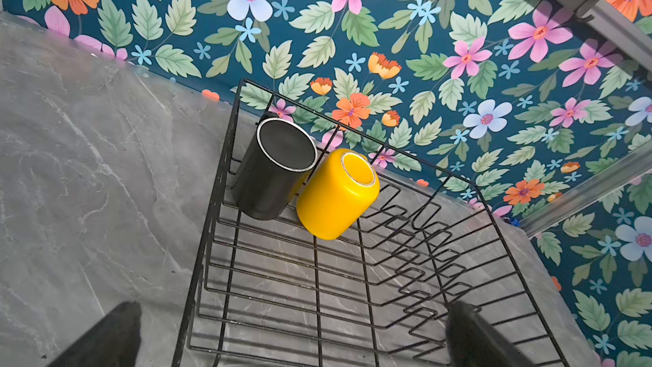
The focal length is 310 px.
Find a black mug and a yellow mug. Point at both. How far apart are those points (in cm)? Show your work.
Black mug: at (280, 155), depth ≈ 35.0 cm
Yellow mug: at (342, 190), depth ≈ 37.3 cm
Offset in the image plane ≈ 8.3 cm
Depth offset = 37.3 − 35.0 = 2.3 cm
Total distance = √(offset in the image plane² + depth offset²) = √(8.3² + 2.3²) = 8.6 cm
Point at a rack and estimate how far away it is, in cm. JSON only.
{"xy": [314, 323], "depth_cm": 37.3}
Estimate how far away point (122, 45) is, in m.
0.518
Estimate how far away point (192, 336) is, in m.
0.309
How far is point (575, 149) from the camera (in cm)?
66.1
